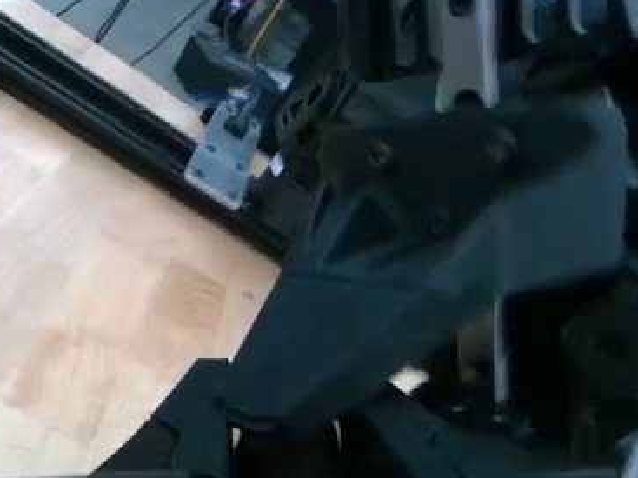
Checking: how far is point (510, 397) from my camera right now?
approximately 0.135 m
What's the distance to point (183, 73) from the camera position?
approximately 2.783 m
Could you estimate how far point (357, 322) is from the camera?
approximately 0.087 m
Say the depth of point (42, 146).
approximately 0.365 m
I'm checking: point (287, 350) further than 0.05 m from the camera? Return a boolean.
true
